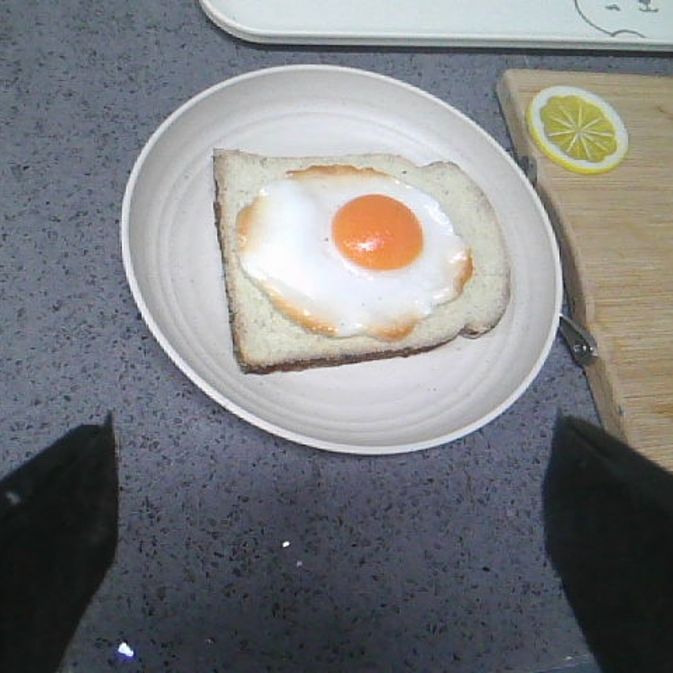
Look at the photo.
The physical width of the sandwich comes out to one hundred thirty-five millimetres.
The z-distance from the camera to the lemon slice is three hundred eighty-four millimetres.
